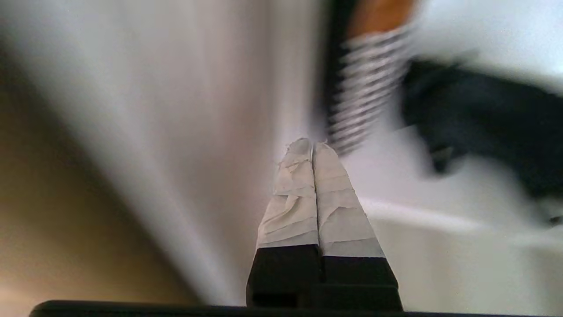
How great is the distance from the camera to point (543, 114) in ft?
1.38

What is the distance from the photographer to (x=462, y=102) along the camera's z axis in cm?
42.5

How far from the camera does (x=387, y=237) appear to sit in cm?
44.3

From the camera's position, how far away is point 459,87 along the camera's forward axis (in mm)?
427

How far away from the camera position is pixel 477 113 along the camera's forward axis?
0.42 meters

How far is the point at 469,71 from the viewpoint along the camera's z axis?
42.9 cm

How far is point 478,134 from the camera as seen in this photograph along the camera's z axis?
422 millimetres

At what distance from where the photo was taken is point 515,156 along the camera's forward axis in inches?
16.49

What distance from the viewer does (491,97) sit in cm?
42.3
